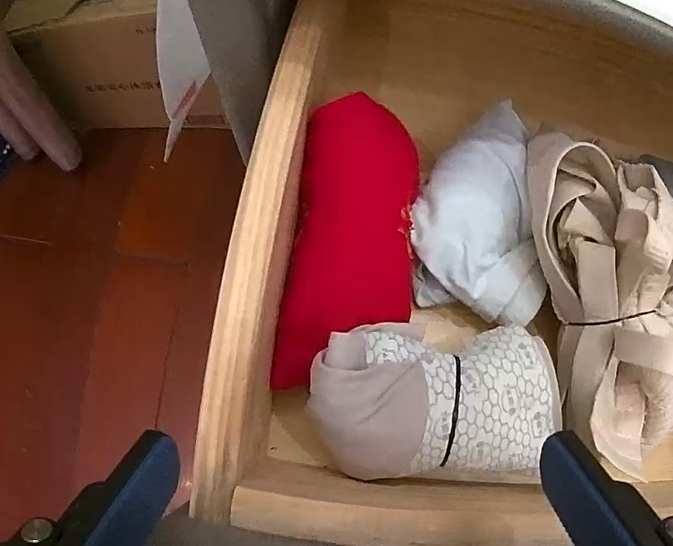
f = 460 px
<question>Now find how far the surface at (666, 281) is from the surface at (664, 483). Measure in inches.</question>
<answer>around 5.5 in</answer>
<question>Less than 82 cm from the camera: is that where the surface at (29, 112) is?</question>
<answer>yes</answer>
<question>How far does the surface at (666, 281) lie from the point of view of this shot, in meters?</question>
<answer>around 0.150 m</answer>
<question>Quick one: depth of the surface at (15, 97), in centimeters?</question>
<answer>around 40.1 cm</answer>
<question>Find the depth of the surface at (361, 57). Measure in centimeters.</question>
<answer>around 26.6 cm</answer>
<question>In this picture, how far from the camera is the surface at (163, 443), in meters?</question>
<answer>around 0.097 m</answer>
